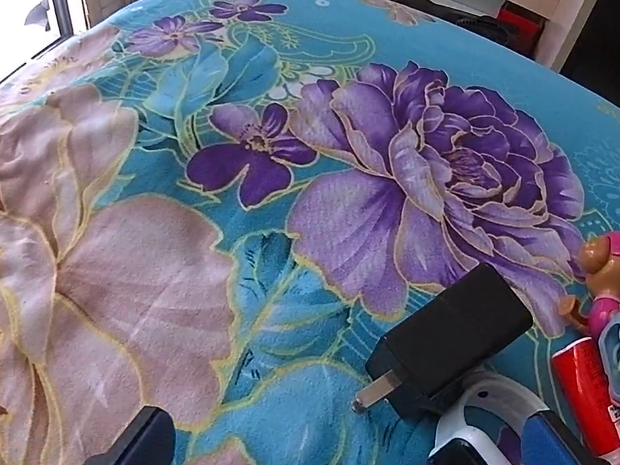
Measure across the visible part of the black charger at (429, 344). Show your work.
Real span ≈ 2.7 cm
Edge pixels: (405, 318), (461, 379)
Span in the image = √((461 − 405)² + (379 − 318)²) = 83 px
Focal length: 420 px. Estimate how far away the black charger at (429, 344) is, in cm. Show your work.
Depth = focal length × real span / span in the image = 420 × 2.7 / 83 = 13.7 cm
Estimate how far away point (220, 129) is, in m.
0.204
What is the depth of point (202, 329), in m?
0.157
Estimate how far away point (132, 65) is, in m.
0.229
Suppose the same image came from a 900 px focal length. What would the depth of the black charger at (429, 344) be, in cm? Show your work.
Depth = focal length × real span / span in the image = 900 × 2.7 / 83 = 29.3 cm
